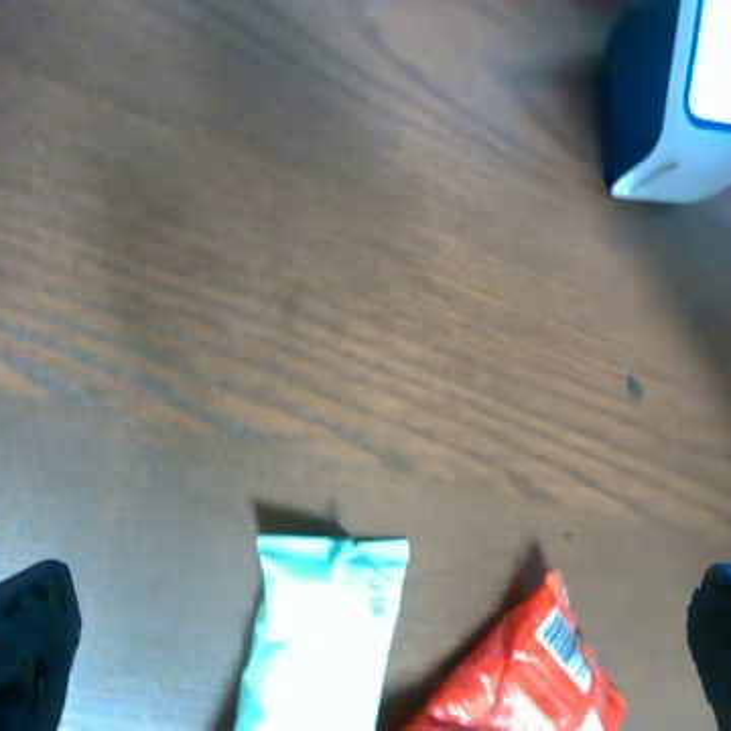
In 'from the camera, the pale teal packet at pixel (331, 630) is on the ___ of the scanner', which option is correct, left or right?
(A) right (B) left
B
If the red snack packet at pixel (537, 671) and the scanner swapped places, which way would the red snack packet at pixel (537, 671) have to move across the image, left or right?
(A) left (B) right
B
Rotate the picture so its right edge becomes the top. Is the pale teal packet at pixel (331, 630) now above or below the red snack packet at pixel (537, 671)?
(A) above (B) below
B
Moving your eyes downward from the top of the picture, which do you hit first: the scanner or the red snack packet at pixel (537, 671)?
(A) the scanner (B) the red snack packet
A
